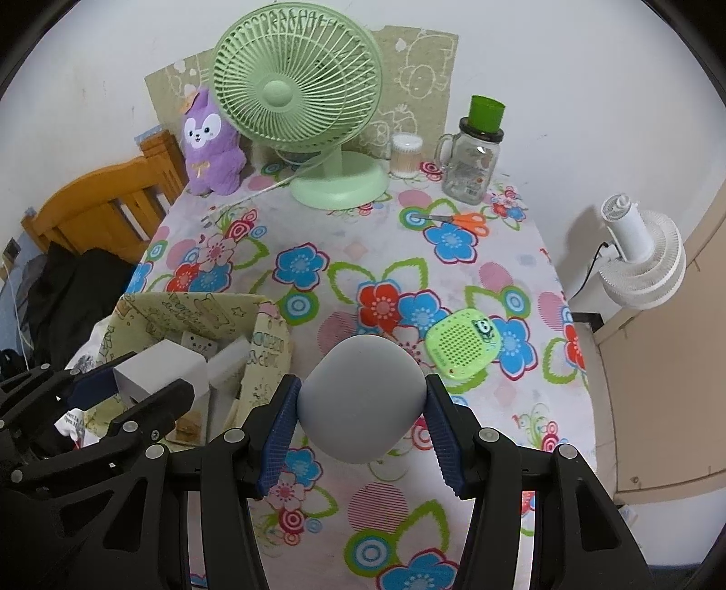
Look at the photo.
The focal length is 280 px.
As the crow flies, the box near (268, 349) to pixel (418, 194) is thirty-seven centimetres.
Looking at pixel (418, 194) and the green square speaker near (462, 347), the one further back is pixel (418, 194).
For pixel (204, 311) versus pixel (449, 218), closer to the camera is pixel (204, 311).
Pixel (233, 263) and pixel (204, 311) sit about fifteen centimetres from each other.
